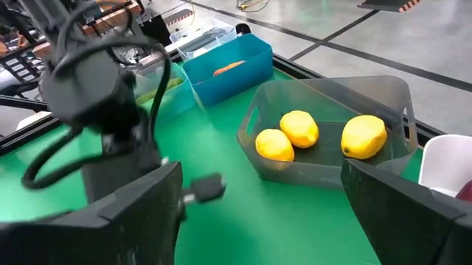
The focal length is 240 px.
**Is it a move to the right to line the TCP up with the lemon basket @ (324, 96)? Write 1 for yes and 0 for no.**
1

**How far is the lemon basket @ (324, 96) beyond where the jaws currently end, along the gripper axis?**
28 cm

